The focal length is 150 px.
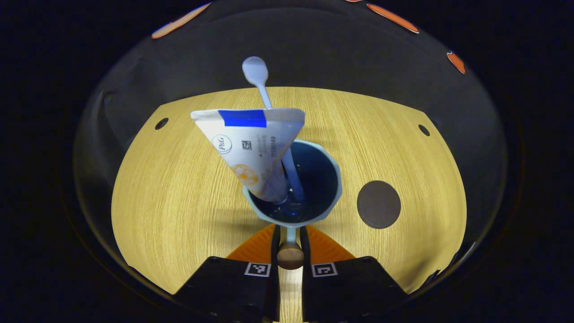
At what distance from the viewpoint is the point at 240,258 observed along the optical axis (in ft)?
0.250

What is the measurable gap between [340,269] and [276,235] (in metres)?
0.071

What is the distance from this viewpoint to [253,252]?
0.278ft

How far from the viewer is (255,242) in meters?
0.100

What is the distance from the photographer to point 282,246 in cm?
10.0

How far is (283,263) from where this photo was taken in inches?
3.42

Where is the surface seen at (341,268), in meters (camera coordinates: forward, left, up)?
(0.060, -0.033, -0.071)

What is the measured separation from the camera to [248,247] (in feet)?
0.301

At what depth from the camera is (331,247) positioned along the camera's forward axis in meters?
0.089

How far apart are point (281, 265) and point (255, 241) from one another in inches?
1.26

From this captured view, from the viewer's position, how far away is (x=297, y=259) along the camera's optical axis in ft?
0.286

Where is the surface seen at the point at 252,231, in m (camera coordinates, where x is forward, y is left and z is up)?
(0.211, 0.057, -0.124)

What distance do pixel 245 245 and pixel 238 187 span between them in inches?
6.75
